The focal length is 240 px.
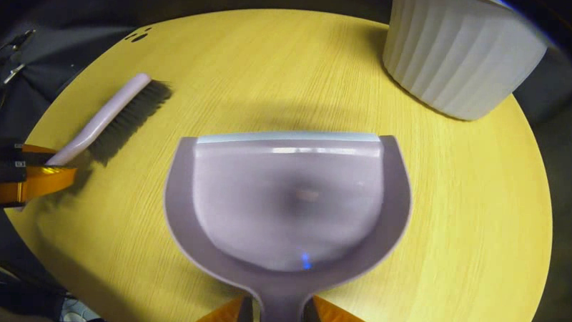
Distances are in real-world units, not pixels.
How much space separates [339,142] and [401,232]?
0.092 m

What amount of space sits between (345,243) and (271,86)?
24.0 centimetres

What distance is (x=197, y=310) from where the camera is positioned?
0.162m

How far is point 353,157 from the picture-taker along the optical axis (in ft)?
0.600

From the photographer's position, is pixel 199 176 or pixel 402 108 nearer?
pixel 199 176

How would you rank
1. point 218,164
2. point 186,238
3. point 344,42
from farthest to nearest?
point 344,42 > point 218,164 > point 186,238

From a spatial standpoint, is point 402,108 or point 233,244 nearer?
point 233,244

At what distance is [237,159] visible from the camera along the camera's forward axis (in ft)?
0.608

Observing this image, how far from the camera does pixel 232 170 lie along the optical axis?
183 mm

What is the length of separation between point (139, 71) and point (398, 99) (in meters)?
0.469

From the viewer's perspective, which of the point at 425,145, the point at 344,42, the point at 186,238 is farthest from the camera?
the point at 344,42

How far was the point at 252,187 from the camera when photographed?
180 millimetres

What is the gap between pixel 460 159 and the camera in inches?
9.26

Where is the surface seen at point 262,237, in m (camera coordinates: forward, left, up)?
(0.163, 0.017, -0.066)

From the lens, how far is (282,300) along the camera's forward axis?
4.56 inches

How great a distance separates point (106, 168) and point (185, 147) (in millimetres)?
181

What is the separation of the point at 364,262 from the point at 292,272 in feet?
0.174

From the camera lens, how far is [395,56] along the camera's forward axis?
260 millimetres

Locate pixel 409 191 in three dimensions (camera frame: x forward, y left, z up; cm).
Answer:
(14.7, -8.9, -2.1)

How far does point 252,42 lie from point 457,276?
48.7 cm

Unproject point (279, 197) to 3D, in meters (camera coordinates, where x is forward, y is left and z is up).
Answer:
(0.177, 0.005, -0.032)

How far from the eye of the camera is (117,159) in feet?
0.842
